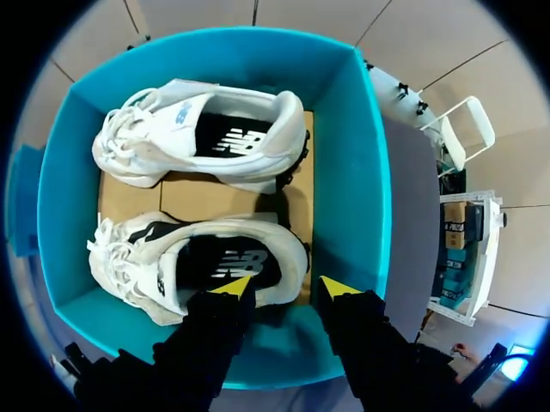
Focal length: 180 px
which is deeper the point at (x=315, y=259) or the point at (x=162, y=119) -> the point at (x=315, y=259)
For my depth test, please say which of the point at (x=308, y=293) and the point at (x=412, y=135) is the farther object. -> the point at (x=412, y=135)
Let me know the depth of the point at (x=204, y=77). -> about 150 millimeters
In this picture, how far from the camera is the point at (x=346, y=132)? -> about 150 millimeters
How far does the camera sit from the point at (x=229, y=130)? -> about 179 millimeters
